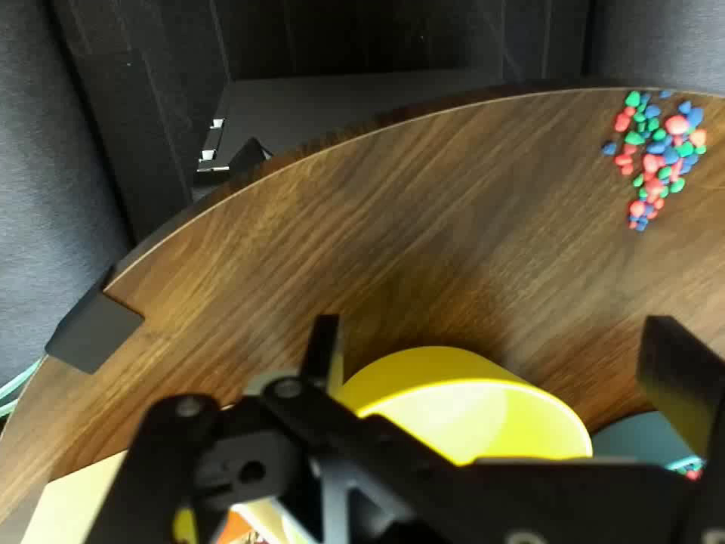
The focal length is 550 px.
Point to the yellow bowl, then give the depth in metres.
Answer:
[419,371], 0.296 metres

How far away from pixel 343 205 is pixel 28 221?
0.832m

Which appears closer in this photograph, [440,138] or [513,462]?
[513,462]

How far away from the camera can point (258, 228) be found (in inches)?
11.02

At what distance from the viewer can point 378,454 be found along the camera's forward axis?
87 millimetres

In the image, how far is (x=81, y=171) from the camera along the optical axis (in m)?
1.006

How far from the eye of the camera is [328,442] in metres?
0.092

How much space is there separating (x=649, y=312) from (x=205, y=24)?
105.4 cm

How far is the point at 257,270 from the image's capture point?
0.958ft

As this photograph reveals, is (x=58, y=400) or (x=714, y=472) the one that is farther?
(x=58, y=400)

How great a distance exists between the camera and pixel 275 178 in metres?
0.267

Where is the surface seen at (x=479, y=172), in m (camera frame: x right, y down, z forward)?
(0.059, -0.050, 0.279)

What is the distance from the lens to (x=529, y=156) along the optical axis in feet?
0.909

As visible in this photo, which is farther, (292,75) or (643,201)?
(292,75)

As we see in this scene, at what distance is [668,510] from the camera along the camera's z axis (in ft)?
0.268

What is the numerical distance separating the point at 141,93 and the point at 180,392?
1.019 metres

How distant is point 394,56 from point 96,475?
1.047m

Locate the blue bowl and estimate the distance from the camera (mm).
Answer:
(642,439), 371 mm

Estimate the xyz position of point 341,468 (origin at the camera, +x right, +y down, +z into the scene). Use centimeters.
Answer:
(-0.3, 3.2, 9.0)
